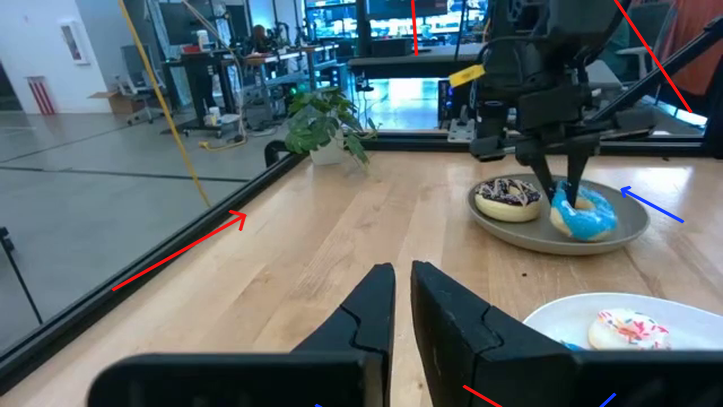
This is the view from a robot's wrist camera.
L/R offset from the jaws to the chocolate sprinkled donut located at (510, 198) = right: 6.3in
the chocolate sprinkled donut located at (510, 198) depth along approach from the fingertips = 12.4in
